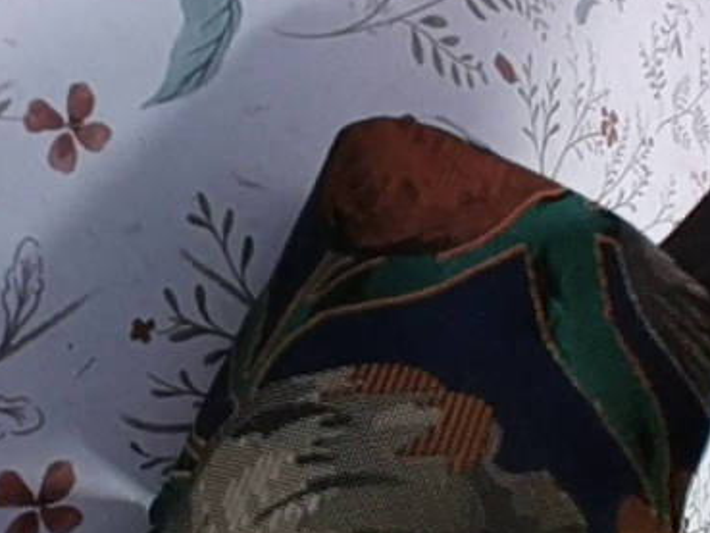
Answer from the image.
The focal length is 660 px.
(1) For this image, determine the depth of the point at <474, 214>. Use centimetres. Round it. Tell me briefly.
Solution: The point at <474, 214> has a depth from the camera of 8 centimetres.
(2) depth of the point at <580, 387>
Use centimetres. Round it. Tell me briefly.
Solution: Measured from the camera, the point at <580, 387> is 7 centimetres away.
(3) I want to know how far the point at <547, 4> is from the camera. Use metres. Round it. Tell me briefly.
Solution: In this image, the depth of the point at <547, 4> is roughly 0.18 metres.
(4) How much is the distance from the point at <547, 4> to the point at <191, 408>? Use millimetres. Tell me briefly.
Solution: Going straight from the point at <547, 4> to the point at <191, 408> covers 150 millimetres.
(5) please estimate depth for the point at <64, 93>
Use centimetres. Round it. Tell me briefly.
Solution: In camera coordinates, the point at <64, 93> has a depth of 8 centimetres.
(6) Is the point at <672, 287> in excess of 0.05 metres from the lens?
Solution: yep
